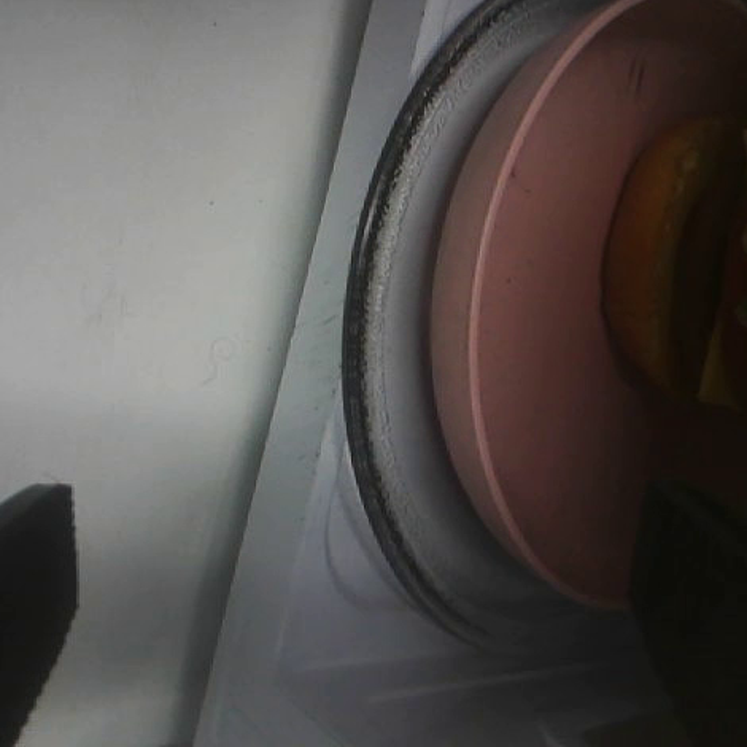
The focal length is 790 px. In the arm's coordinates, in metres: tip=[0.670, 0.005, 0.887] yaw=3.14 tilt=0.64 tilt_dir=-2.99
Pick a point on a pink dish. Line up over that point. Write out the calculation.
Pink dish: at (531, 350)
Going straight down, the gripper lands at: (58, 341)
Error right in the image: about 0.145 m
Error up in the image: about -0.016 m
Image right, in the arm's axes = (cos(yaw), sin(yaw)) = (cos(3.14), sin(3.14)) = (-1.000, 0.002)
Image up, in the arm's axes = (-sin(yaw), cos(yaw)) = (-0.002, -1.000)
Move = error right * image right + error up * image up = 0.145 * (-1.000, 0.002) + (-0.016) * (-0.002, -1.000) = (-0.145, 0.016) m
New position = tip + move = (0.670, 0.005) + (-0.145, 0.016) = (0.525, 0.021) m
Length of the move = sqrt((-0.145)^2 + 0.016^2) = 0.146 m
Already lined up (within 0.02 m)? 0.146 >= 0.02, so no
